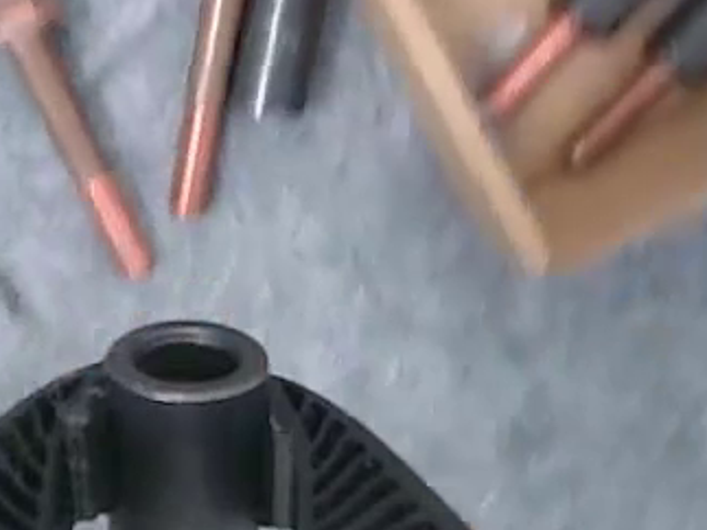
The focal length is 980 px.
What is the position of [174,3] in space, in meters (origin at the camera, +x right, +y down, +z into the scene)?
(-0.042, -0.061, 0.227)

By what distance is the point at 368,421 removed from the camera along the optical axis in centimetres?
26.5

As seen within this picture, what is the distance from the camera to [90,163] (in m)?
0.23

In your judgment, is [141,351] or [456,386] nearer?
[141,351]

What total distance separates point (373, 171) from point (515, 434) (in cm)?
8.4

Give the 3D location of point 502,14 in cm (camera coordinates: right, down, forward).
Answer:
(3.6, -6.1, 24.4)

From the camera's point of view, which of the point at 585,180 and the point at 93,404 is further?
the point at 585,180

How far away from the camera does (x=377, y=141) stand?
0.25 m

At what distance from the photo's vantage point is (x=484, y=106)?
0.25 metres

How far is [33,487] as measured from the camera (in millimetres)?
106

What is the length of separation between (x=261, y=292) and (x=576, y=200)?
8.2 centimetres

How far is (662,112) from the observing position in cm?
26.4

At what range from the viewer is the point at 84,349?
24.4cm

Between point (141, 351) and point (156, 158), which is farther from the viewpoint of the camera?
point (156, 158)

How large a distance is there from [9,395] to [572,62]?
164mm

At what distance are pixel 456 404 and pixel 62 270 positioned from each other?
0.359 feet

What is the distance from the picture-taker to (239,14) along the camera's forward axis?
227mm

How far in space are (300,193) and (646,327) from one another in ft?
0.34

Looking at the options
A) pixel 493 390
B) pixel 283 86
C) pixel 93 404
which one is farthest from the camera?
pixel 493 390

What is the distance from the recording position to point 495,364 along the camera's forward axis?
268mm

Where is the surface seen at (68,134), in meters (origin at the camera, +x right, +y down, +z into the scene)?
(-0.067, -0.031, 0.226)

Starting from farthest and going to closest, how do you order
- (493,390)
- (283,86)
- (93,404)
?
(493,390) → (283,86) → (93,404)

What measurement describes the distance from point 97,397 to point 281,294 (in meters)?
0.14
